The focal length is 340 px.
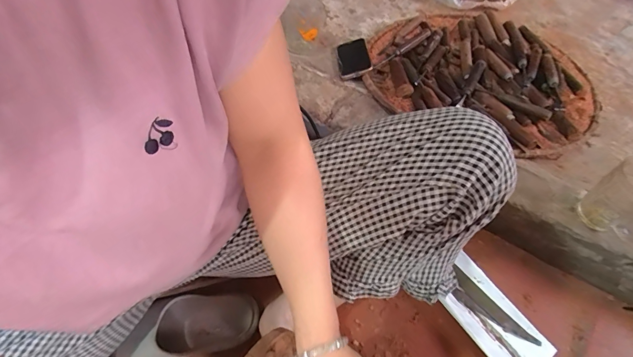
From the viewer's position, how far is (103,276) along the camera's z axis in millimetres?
253

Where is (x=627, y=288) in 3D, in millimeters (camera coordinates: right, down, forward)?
(525, 185, 583)

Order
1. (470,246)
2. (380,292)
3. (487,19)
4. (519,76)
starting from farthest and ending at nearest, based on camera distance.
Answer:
(487,19) → (519,76) → (470,246) → (380,292)

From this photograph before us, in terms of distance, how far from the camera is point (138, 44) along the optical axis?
16.7cm

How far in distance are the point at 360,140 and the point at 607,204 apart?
43.3cm

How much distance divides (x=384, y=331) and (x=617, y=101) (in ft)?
2.56

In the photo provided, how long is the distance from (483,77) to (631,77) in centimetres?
44.7

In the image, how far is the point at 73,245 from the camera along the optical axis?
0.22m

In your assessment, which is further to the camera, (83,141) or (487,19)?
(487,19)

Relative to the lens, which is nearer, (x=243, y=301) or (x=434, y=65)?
(x=243, y=301)

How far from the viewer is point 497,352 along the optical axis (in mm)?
537

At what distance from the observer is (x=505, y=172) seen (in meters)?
0.33

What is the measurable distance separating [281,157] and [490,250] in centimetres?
51.2

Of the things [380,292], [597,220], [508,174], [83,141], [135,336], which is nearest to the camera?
[83,141]

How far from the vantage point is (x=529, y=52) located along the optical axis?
2.667 ft

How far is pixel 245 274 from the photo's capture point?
18.67 inches

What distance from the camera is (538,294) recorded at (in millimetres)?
607

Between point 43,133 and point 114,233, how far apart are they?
79 millimetres

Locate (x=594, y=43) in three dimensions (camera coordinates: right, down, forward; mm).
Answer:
(756, -367, 938)

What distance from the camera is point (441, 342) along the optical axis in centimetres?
56.3

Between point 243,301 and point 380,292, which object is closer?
point 380,292

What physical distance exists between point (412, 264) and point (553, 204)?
1.205 feet

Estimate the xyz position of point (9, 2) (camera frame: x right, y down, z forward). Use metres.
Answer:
(-0.124, -0.071, 0.139)
